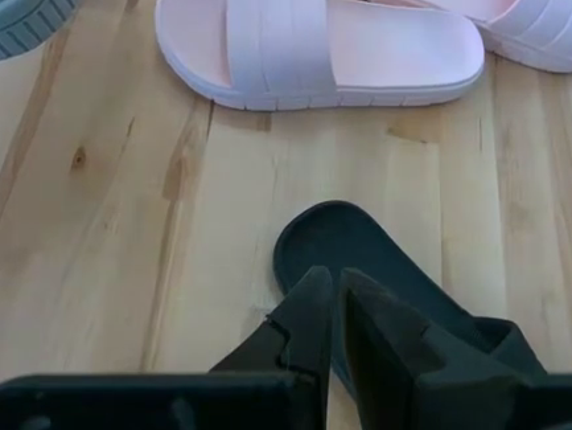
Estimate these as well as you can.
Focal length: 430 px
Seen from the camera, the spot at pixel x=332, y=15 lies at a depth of 13 in.
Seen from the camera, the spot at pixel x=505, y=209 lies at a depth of 12 in.
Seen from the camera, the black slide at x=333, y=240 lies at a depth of 11 in.
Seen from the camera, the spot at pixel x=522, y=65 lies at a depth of 14 in.
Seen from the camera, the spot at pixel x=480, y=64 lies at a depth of 12 in.
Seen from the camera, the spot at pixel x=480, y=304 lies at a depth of 11 in.
